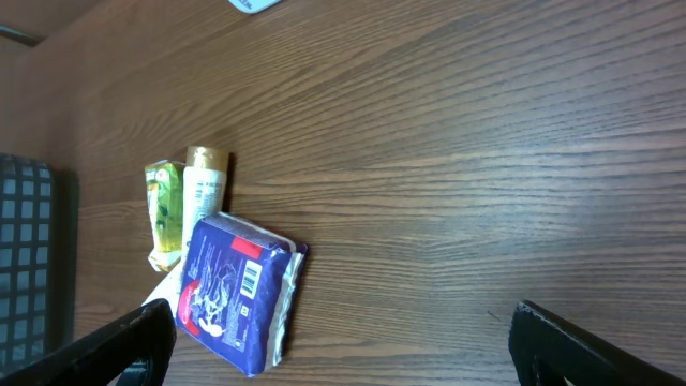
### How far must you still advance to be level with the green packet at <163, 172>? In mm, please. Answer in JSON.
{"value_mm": 322}

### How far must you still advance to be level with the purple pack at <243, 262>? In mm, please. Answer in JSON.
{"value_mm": 201}

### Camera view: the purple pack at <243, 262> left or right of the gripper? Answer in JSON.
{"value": "left"}

